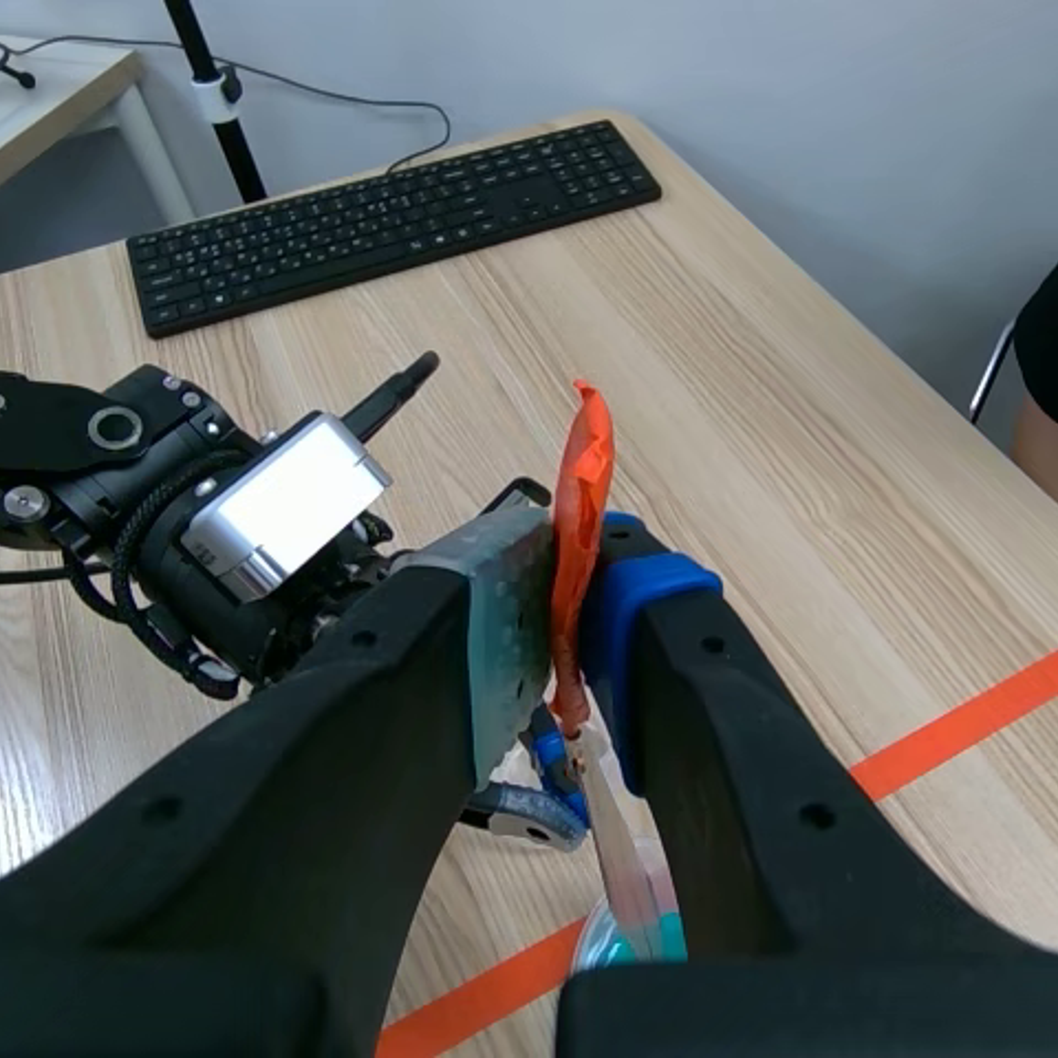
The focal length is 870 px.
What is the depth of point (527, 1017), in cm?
36.3
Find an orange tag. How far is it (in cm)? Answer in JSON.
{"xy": [587, 461], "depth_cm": 11.0}
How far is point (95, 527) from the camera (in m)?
0.277
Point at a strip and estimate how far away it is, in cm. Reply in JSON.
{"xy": [538, 968], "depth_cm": 37.5}
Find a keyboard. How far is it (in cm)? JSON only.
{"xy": [278, 252], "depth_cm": 67.1}
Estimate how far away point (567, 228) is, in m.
0.714
